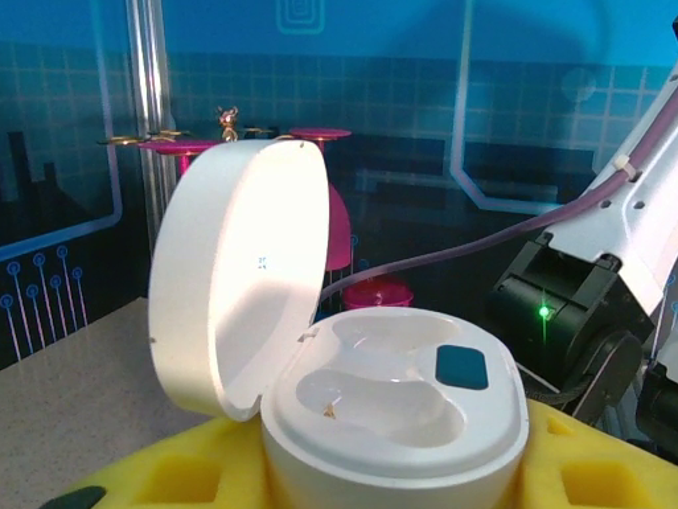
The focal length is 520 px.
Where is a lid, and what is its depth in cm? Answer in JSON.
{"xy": [209, 348], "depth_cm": 6.8}
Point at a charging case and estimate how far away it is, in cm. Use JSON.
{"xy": [394, 410], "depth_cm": 7.6}
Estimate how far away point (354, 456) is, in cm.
6.6
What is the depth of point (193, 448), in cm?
7.3
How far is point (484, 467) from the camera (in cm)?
6.7
